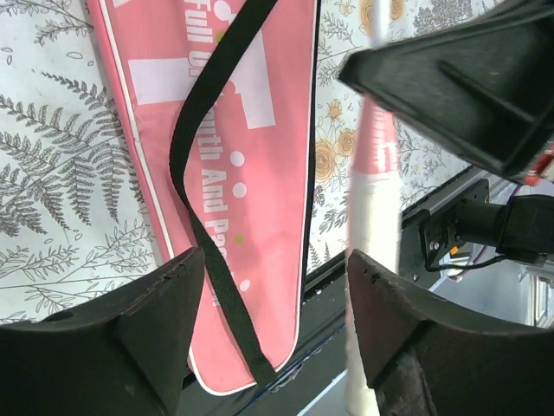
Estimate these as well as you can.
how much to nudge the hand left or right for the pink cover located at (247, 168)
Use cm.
2.3 cm left
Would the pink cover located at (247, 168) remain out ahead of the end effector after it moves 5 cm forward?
Yes
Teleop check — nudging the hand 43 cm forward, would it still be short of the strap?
No
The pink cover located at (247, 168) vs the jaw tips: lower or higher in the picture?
Higher
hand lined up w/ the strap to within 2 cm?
No
